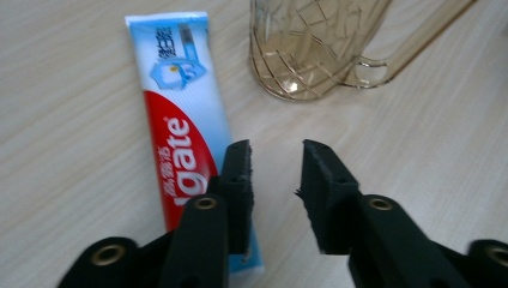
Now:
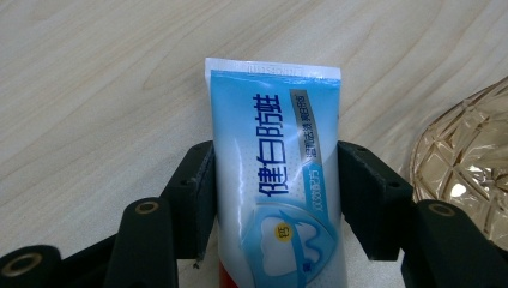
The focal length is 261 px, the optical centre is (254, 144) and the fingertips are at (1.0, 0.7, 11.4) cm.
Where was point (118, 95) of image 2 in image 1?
[73, 29]
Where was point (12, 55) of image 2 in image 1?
out of view
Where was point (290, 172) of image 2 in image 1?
[177, 49]
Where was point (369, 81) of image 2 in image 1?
[229, 20]
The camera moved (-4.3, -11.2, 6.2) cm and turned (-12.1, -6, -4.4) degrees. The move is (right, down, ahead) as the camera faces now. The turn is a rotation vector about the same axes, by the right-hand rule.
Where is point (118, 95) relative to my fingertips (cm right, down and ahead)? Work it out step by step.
Match in image 1: (73, 29)
Lens distortion: small
Without the rotation = (73, 29) rotated by (12.1, 6, 4.4) degrees = (103, -48)
Shift in y = -48 - 95 = -143 px
Pixels from centre = -48 - 144 = -192 px
Depth = (focal length × move down - pixels from centre × move ahead) / shift = (261 × (-11.2) - (-192) × 6.2) / (-143) = (-2923.2 - (-1190.4)) / (-143) = -1732.8 / (-143) = 12.1 cm
Right of the camera = (x - centre x) × depth / focal length = (118 - 254) × 12.1 / 261 = -6.3 cm
Down from the camera = (y - centre y) × depth / focal length = (95 - 144) × 12.1 / 261 = -2.3 cm
From the fingertips = (right, down, depth) - fingertips = (-6.3, -2.3, 12.1) - (1.0, 0.7, 11.4) = (-7.3, -3.0, 0.7) cm
Would closing now pinch that exact spot? no
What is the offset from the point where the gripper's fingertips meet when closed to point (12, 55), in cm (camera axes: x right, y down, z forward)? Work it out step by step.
Match in image 1: out of view, so can't triangulate
Depth by eye ≈ 12.5 cm
Right of the camera = (x - centre x) × depth / focal length = (12 - 254) × 12.5 / 261 = -11.6 cm
Down from the camera = (y - centre y) × depth / focal length = (55 - 144) × 12.5 / 261 = -4.3 cm
From the fingertips = (right, down, depth) - fingertips = (-11.6, -4.3, 12.5) - (1.0, 0.7, 11.4) = (-12.6, -5.0, 1.1) cm
Would closing now pinch that exact spot? no
